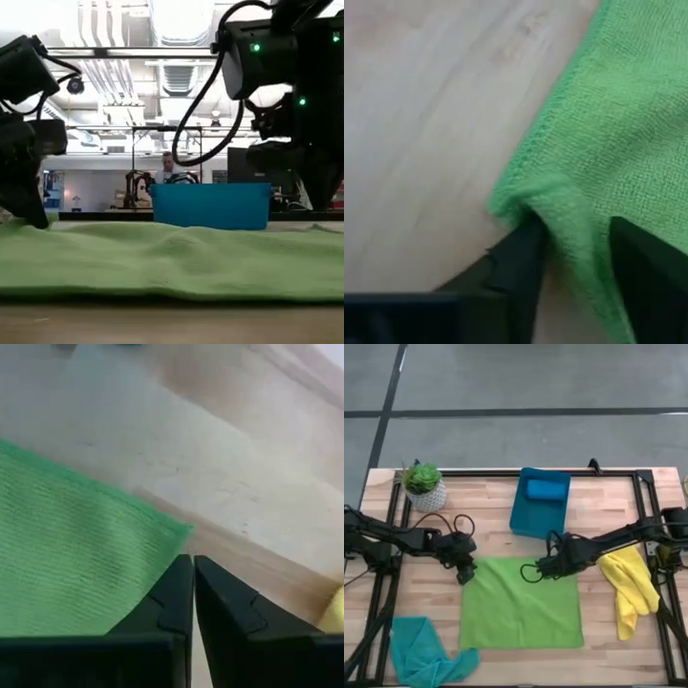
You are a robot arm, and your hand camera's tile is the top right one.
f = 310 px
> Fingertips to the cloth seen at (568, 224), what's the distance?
About 1.3 centimeters straight-line.
